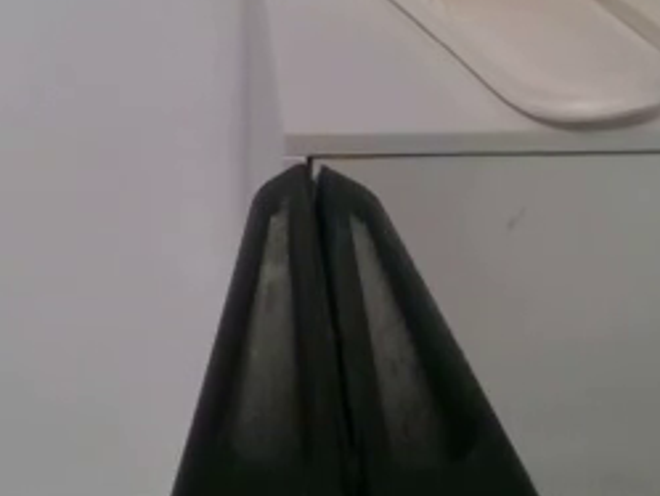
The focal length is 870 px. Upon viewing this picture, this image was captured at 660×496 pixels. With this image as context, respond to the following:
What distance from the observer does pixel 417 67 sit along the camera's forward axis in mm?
399

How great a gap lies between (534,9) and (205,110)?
33.4 cm

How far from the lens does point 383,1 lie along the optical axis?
451mm

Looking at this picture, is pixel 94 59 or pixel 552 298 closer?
pixel 552 298

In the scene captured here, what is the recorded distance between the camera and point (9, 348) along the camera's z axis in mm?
821

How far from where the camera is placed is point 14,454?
3.038ft

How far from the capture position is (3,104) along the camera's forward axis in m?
0.658

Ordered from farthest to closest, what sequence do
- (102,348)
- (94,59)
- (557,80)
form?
(102,348) → (94,59) → (557,80)

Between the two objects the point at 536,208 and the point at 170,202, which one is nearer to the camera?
the point at 536,208

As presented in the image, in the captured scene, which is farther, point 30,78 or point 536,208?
point 30,78

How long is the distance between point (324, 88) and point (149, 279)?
45.6 centimetres

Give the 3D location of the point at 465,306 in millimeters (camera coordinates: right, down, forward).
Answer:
(64, 28, 428)

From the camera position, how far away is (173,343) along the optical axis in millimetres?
844

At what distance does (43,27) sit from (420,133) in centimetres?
38.5

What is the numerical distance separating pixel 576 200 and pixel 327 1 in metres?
0.165

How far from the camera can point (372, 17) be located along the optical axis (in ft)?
1.427

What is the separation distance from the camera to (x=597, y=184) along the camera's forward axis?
1.281 feet

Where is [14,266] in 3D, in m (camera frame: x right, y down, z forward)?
(-0.291, 0.017, 0.758)

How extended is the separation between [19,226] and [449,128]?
49.3 centimetres

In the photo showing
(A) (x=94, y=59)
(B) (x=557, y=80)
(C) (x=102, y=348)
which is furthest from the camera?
(C) (x=102, y=348)

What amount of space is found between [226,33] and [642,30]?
32.6 centimetres

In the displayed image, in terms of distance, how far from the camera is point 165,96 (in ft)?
2.210

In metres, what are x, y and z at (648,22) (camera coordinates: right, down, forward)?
(0.148, -0.107, 0.419)
